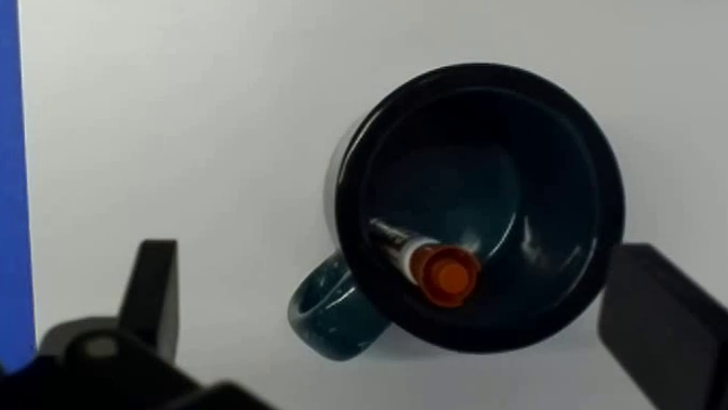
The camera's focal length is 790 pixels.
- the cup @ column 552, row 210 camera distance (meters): 0.34
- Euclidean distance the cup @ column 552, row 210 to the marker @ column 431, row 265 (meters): 0.11
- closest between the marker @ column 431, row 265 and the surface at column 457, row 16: marker @ column 431, row 265
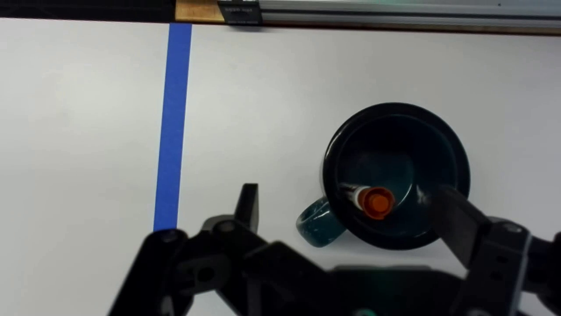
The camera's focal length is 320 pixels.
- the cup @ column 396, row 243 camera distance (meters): 0.22
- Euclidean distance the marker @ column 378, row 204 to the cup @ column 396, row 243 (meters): 0.06
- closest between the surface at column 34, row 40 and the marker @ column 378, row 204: marker @ column 378, row 204
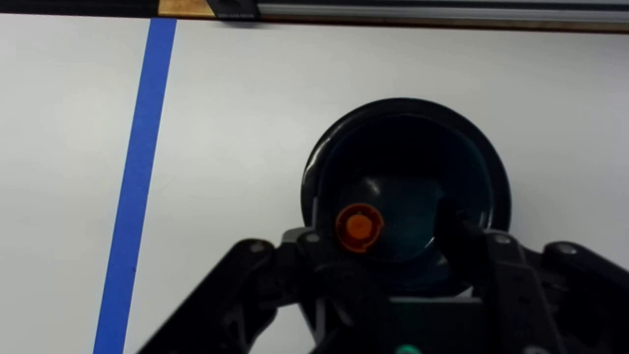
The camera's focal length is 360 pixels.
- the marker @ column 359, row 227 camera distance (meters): 0.14
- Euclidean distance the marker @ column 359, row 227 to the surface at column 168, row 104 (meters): 0.23
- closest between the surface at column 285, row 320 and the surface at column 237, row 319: surface at column 237, row 319
